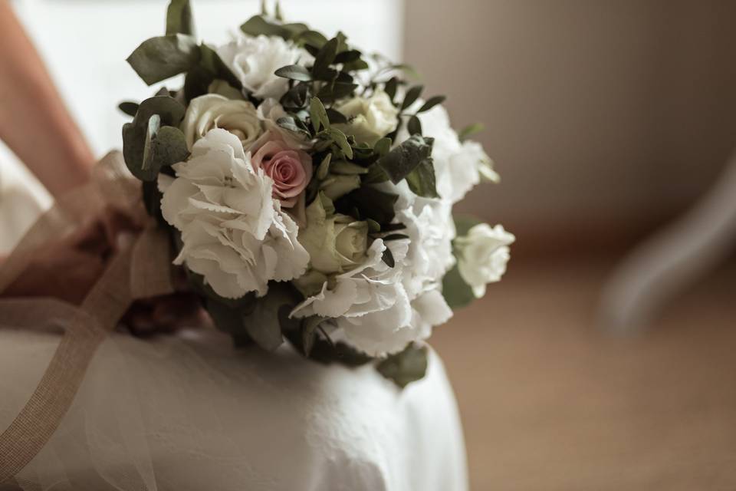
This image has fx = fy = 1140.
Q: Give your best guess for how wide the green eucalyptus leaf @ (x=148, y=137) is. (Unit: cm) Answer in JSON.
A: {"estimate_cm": 4.4}
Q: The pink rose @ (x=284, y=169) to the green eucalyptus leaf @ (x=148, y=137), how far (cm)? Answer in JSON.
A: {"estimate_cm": 9.1}
